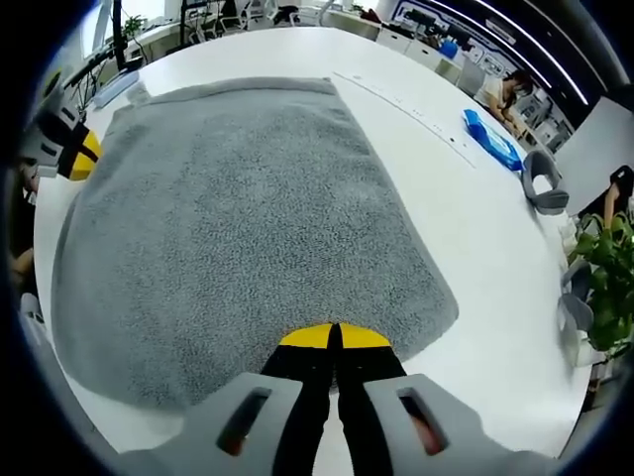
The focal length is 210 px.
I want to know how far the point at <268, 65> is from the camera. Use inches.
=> 10.6
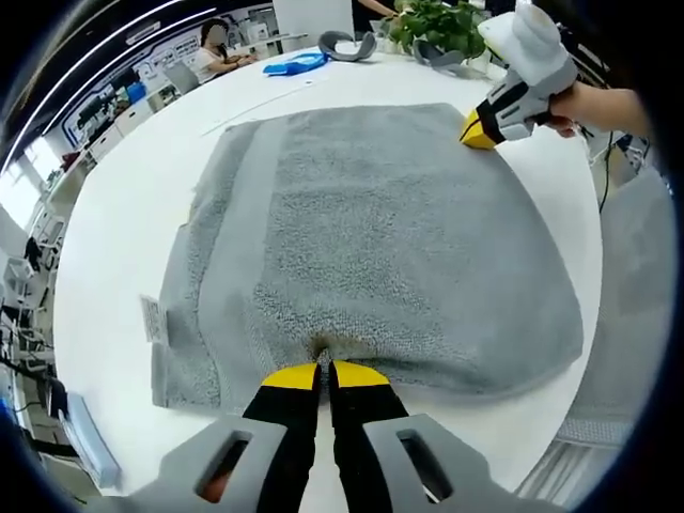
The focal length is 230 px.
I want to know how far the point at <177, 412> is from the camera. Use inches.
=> 4.2
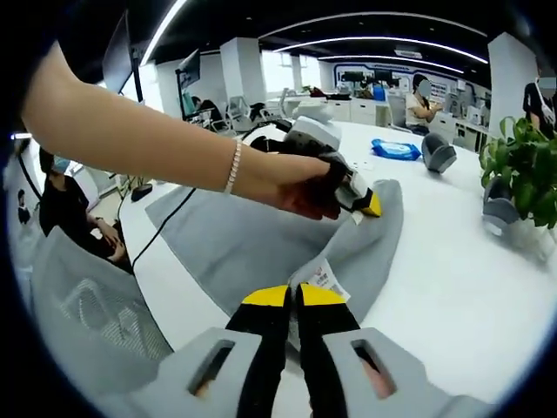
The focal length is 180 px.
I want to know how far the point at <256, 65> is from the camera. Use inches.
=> 149.5
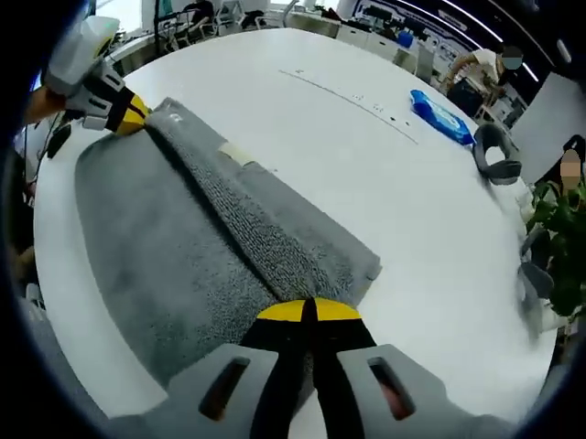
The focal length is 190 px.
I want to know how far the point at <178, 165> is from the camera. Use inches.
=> 5.8
